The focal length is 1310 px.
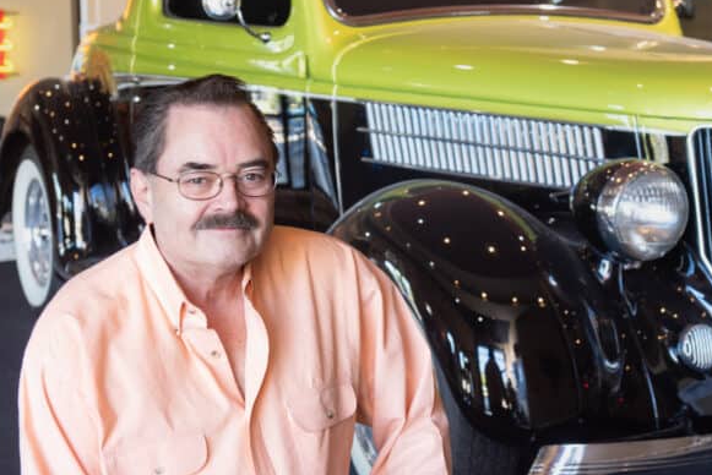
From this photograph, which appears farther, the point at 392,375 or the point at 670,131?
the point at 670,131

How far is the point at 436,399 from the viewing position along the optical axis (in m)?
2.01

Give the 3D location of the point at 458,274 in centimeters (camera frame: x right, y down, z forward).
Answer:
(23, 8, 294)

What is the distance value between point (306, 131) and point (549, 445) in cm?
160

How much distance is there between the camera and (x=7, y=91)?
11.1 metres

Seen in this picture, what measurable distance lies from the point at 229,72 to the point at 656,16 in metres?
1.49

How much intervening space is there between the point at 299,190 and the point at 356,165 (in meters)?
0.27

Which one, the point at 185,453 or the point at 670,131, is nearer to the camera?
the point at 185,453

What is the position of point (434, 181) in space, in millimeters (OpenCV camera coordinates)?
(201, -143, 3365)

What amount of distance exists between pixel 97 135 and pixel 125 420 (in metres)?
3.29

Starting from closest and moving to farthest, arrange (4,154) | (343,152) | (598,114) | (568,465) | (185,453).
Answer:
1. (185,453)
2. (568,465)
3. (598,114)
4. (343,152)
5. (4,154)

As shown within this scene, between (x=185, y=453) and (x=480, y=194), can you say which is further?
(x=480, y=194)

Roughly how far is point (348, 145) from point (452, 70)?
1.55ft

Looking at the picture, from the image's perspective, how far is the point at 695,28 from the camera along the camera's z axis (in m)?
10.7

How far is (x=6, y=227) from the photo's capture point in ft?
25.2

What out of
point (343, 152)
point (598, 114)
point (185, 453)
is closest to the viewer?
point (185, 453)

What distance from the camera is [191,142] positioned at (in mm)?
1835

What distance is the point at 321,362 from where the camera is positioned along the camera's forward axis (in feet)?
6.30

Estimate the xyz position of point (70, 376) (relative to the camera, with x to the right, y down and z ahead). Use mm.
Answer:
(-369, 180, 1718)

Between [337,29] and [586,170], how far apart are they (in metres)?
1.00

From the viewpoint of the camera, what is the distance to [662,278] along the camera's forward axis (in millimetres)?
3136

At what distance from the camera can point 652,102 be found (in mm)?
3301

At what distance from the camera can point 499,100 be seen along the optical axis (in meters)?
3.58
